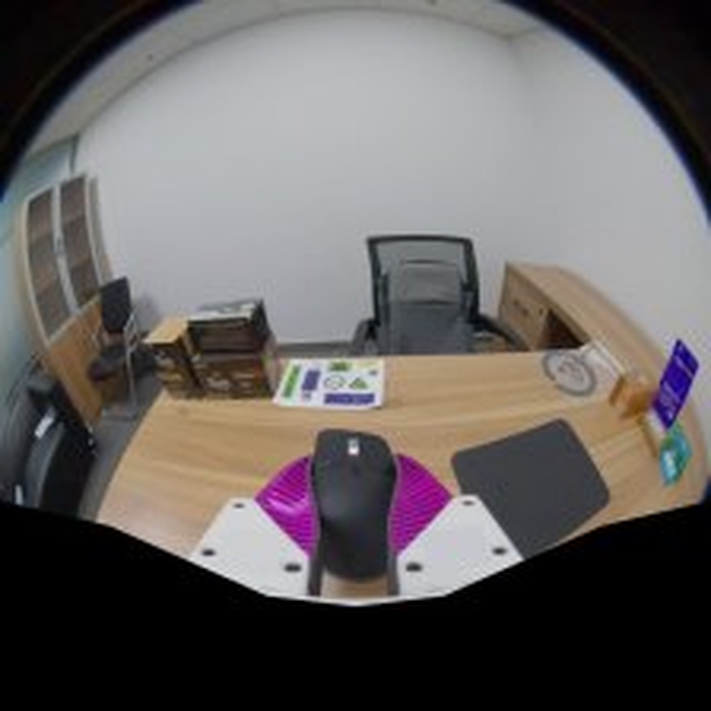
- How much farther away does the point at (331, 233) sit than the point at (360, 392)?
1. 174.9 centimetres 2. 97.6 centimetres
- 2.
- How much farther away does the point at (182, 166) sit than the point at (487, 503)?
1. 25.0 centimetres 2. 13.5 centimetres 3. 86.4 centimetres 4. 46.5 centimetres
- 3.
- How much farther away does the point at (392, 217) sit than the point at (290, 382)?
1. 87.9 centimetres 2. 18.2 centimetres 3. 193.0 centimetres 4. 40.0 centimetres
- 1.
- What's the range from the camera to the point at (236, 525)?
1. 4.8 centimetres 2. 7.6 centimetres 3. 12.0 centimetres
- 2.
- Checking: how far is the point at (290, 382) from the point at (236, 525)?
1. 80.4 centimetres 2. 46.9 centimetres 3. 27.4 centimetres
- 2.
